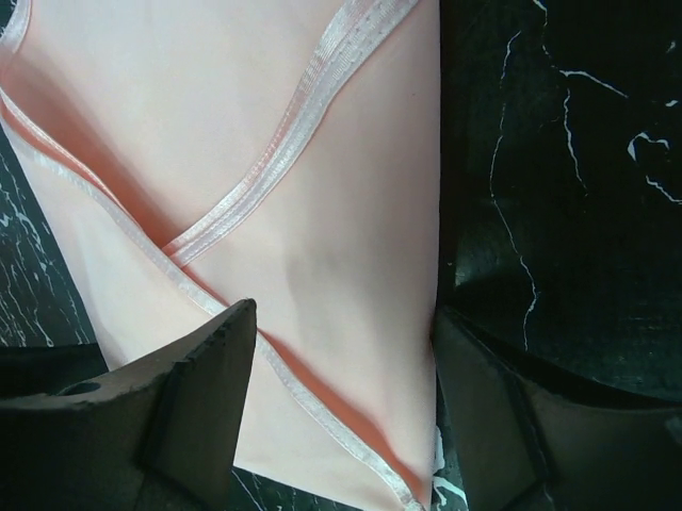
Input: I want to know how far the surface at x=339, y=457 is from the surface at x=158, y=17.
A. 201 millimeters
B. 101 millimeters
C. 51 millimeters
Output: A
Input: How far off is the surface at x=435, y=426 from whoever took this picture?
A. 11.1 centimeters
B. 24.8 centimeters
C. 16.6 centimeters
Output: C
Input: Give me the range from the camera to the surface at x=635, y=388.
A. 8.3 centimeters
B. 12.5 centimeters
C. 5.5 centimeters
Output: B
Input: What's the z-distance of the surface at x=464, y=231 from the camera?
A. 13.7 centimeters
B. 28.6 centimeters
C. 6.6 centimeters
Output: A
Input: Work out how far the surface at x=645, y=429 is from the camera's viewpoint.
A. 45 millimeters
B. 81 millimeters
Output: A
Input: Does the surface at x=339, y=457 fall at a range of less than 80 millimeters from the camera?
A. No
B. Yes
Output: A
